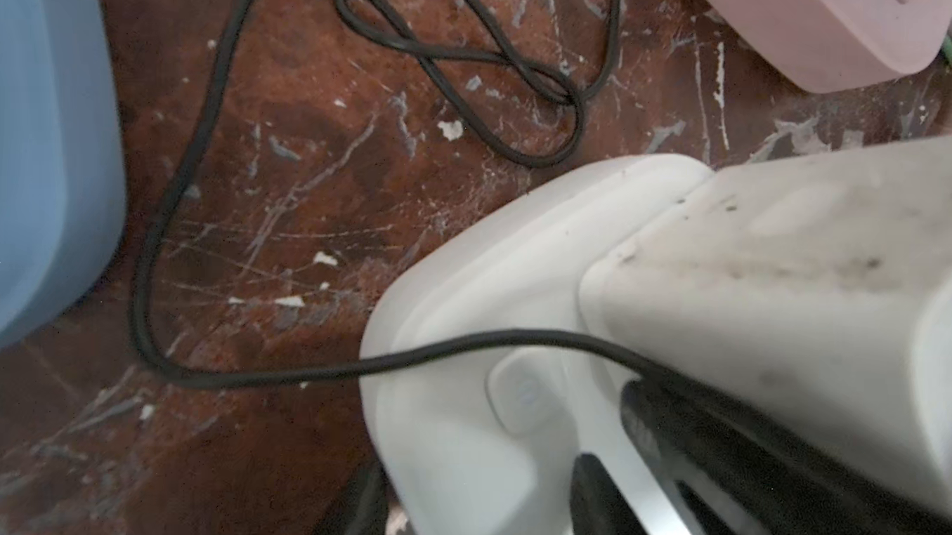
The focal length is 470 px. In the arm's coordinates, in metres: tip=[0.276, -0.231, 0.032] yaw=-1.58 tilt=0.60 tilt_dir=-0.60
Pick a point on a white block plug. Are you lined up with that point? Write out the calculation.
White block plug: pixel (830, 290)
Where the gripper would land if lowered straight down: (474, 487)
Offset right in the image ≈ 0.023 m
Offset up in the image ≈ 0.042 m
Image right, in the arm's axes = (cos(yaw), sin(yaw)) = (cos(-1.58), sin(-1.58)) = (-0.009, -1.000)
Image up, in the arm's axes = (-sin(yaw), cos(yaw)) = (1.000, -0.009)
Move = offset right × image right + offset up × image up = 0.023 × (-0.009, -1.000) + 0.042 × (1.000, -0.009) = (0.042, -0.023) m
Goal = tip + move = (0.276, -0.231) + (0.042, -0.023) = (0.318, -0.254) m
Length of the move = √(0.042² + (-0.023)²) = 0.048 m
Lined up (within 0.02 m)? 0.048 ≥ 0.02, so no
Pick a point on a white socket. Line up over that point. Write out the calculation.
White socket: pixel (465, 378)
Where the gripper would land if lowered straight down: (474, 487)
Offset right in the image ≈ -0.003 m
Offset up in the image ≈ 0.022 m
Image right, in the arm's axes = (cos(yaw), sin(yaw)) = (cos(-1.58), sin(-1.58)) = (-0.009, -1.000)
Image up, in the arm's axes = (-sin(yaw), cos(yaw)) = (1.000, -0.009)
Move = offset right × image right + offset up × image up = -0.003 × (-0.009, -1.000) + 0.022 × (1.000, -0.009) = (0.022, 0.003) m
Goal = tip + move = (0.276, -0.231) + (0.022, 0.003) = (0.298, -0.228) m
Length of the move = √(0.022² + 0.003²) = 0.022 m
Already lined up (within 0.02 m)? 0.022 ≥ 0.02, so no
